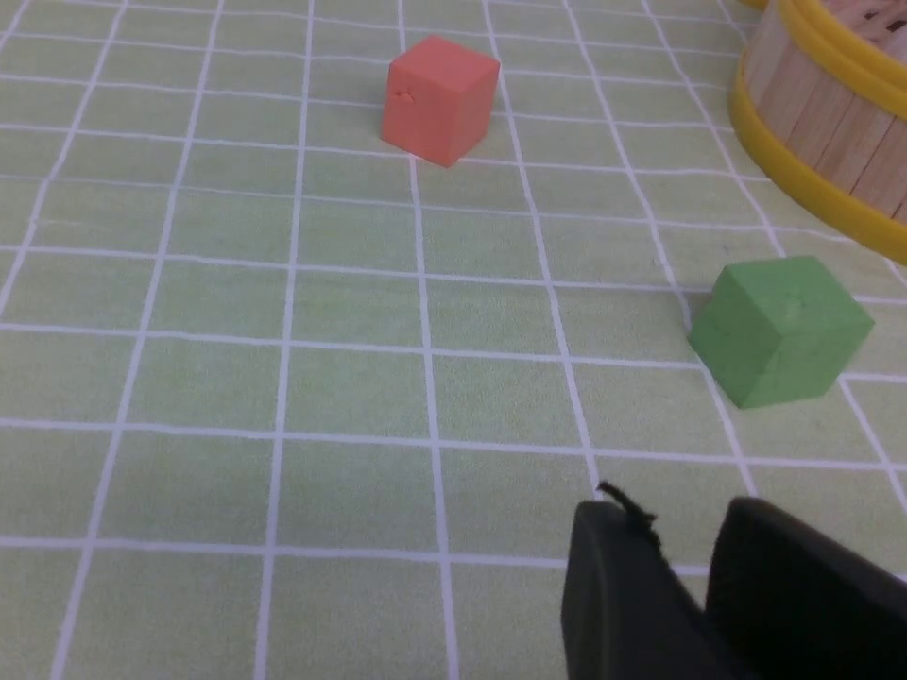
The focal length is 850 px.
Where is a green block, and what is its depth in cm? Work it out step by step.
Location: (780, 329)
Endpoints: (721, 272), (829, 388)
Size in pixels = sqrt((829 - 721)^2 + (388 - 272)^2) = 158 px
True size ≈ 5.3 cm
Distance from the camera = focal length * true size / size in pixels = 850 * 5.3 / 158 = 28.5 cm
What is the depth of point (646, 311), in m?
0.31
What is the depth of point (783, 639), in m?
0.10
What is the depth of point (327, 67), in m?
0.42
